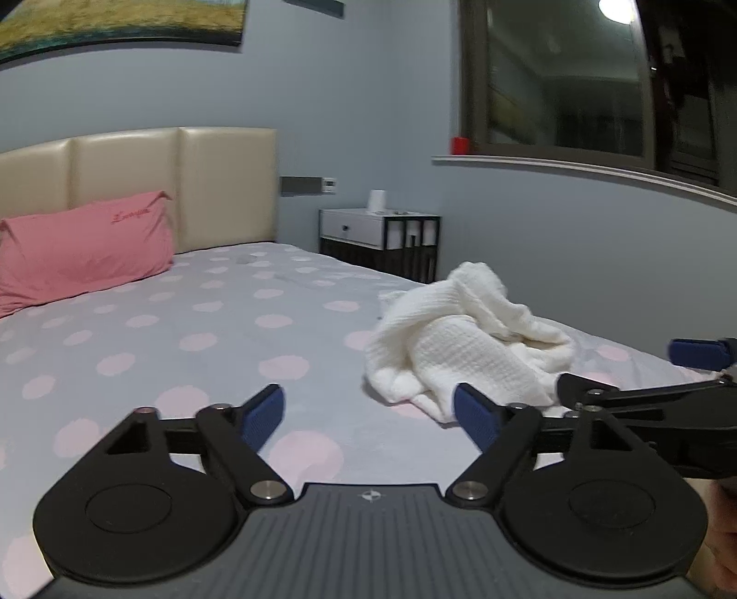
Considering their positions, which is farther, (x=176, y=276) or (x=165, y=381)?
(x=176, y=276)

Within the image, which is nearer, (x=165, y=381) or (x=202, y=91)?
(x=165, y=381)

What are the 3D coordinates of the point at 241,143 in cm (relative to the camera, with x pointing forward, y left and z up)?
(130.5, 57.0, 72.6)

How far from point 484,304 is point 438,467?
0.670 ft

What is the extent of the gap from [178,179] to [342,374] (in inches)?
47.71

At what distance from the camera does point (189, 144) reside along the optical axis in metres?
1.140

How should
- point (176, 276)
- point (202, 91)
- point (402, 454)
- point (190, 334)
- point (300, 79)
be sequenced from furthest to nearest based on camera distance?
point (300, 79) → point (202, 91) → point (176, 276) → point (190, 334) → point (402, 454)

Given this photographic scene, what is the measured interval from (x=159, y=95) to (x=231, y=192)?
0.589 metres

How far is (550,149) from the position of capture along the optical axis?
1274 mm

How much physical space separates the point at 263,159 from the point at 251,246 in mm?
429

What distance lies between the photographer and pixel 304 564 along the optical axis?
0.043 meters

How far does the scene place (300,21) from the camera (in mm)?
1324

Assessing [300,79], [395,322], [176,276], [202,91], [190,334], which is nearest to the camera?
[395,322]

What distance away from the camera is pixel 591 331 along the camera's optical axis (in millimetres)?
1237

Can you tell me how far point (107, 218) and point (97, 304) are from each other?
16.10 inches

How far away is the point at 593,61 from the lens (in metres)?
1.028

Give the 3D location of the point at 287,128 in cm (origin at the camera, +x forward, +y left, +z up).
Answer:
(152.4, 42.4, 91.4)

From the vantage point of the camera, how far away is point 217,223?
1.344m

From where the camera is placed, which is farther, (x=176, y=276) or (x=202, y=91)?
(x=202, y=91)

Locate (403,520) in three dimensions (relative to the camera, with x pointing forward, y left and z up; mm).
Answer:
(53, -6, -38)

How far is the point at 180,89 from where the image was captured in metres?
1.088

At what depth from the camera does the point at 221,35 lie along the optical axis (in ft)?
3.582

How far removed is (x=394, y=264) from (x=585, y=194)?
942mm
